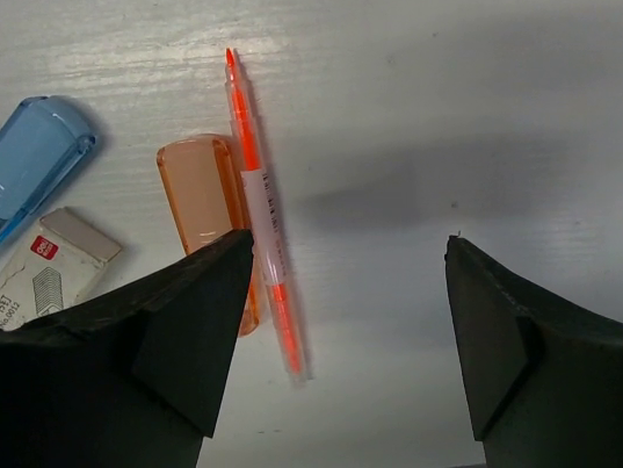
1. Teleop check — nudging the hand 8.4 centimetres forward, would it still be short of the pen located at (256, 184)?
no
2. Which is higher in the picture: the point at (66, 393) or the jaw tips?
the jaw tips
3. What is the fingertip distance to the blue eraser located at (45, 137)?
11.7 centimetres
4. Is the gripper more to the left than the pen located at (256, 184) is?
no
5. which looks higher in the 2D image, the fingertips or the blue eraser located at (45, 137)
the blue eraser located at (45, 137)
